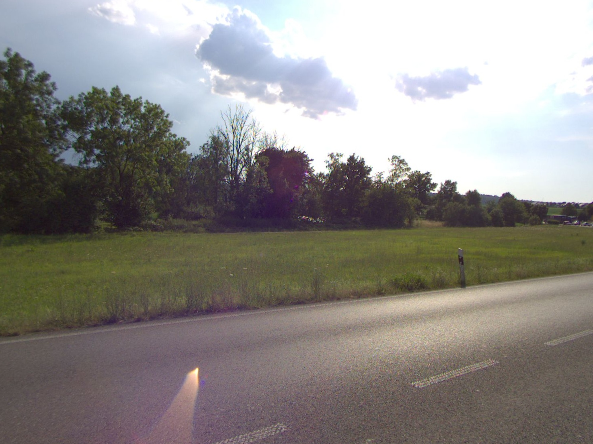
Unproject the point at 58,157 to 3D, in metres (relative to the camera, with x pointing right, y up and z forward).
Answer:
(-24.55, 6.44, 39.59)

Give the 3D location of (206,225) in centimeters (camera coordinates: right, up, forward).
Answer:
(-989, -35, 4292)

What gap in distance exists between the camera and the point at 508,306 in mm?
7888

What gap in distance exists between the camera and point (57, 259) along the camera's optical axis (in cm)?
1724

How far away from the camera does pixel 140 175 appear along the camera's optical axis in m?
41.9

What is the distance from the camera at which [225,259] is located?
59.0ft

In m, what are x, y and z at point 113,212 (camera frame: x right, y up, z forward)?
(-17.50, 0.89, 37.03)

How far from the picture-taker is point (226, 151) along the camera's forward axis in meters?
62.3

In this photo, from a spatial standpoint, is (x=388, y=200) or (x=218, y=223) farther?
(x=388, y=200)

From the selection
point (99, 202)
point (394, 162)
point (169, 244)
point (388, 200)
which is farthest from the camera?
point (394, 162)

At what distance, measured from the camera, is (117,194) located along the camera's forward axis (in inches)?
1452

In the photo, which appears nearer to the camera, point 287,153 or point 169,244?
point 169,244

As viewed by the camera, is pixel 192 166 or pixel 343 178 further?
pixel 343 178

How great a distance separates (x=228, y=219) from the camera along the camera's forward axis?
155ft

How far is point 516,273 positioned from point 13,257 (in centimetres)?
2009

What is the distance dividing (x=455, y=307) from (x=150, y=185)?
40.8m

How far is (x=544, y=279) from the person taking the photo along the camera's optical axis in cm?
1250

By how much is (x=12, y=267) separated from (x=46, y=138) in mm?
32448

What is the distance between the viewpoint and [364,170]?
246 ft

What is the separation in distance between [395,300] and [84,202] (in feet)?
111

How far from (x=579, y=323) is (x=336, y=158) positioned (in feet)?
215

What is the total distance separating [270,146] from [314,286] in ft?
184

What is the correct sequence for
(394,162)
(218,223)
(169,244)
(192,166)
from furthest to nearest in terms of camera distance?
1. (394,162)
2. (192,166)
3. (218,223)
4. (169,244)
